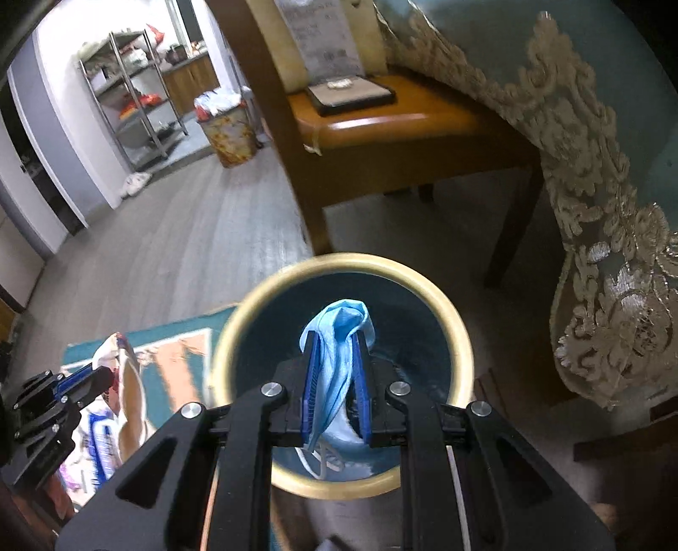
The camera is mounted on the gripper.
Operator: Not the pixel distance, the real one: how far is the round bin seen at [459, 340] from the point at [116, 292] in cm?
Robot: The Euclidean distance from the round bin seen at [459, 340] to the point at [116, 292] measures 112.4 cm.
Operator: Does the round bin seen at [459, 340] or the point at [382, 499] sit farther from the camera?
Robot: Of the two, the round bin seen at [459, 340] and the point at [382, 499], the farther is the point at [382, 499].
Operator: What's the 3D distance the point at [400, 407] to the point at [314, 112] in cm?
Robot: The vector from the point at [400, 407] to the point at [314, 112] has a length of 26.6 cm.
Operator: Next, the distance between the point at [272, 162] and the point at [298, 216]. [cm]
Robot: Measured in 3D, the distance from the point at [272, 162] to the point at [298, 216] is 45.4 cm.
